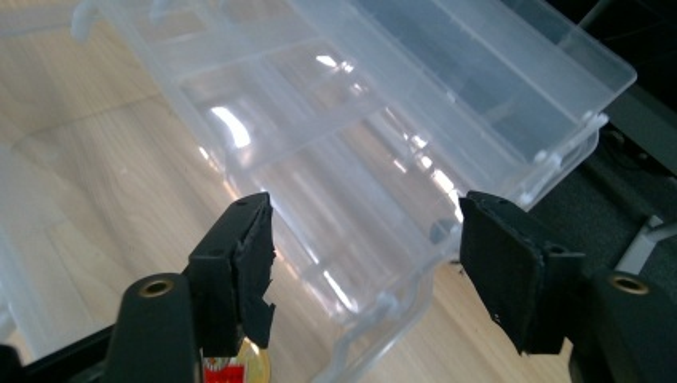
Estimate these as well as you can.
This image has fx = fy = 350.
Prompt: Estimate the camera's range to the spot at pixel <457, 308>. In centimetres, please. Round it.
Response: about 32 centimetres

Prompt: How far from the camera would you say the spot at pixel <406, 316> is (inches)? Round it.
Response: about 12 inches

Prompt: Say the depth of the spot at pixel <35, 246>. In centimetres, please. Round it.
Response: about 26 centimetres

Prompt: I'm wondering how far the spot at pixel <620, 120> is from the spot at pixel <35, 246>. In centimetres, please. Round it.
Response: about 169 centimetres

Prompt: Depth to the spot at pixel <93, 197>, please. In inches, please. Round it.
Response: about 11 inches

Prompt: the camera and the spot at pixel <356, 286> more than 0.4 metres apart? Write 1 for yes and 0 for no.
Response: 0

